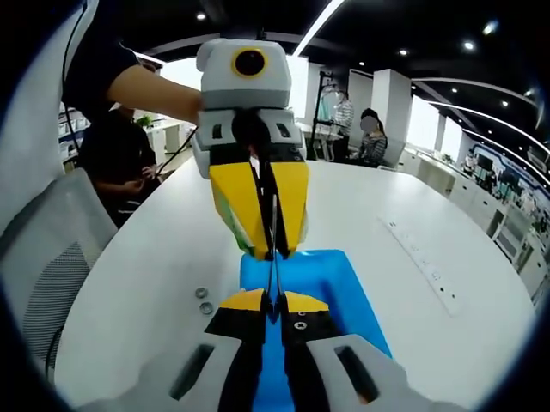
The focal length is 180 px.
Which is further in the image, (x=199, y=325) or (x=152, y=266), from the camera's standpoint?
(x=152, y=266)

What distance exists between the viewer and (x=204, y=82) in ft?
0.37

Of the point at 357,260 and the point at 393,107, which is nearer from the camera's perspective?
the point at 357,260

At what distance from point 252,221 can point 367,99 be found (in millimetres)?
5084

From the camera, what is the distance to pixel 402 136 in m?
3.26

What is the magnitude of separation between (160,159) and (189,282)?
3.61 meters

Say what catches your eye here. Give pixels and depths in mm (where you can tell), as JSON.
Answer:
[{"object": "container", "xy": [322, 275], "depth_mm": 219}, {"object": "thin metal tweezers", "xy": [273, 269]}]

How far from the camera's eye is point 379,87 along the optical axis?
2999 millimetres

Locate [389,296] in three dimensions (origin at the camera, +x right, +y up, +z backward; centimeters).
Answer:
(16.2, -12.4, -20.0)

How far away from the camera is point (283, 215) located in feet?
0.25

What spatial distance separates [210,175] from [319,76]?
4.80 m

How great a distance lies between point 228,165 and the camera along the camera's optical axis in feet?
0.28

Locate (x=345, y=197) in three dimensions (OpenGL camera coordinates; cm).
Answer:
(19.0, 3.2, -46.5)

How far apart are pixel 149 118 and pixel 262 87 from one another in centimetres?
397.7

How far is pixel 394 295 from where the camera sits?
200 millimetres

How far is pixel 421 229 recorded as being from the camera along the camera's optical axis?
1.156 feet

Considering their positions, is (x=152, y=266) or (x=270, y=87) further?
(x=152, y=266)

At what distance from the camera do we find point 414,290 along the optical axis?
0.663ft
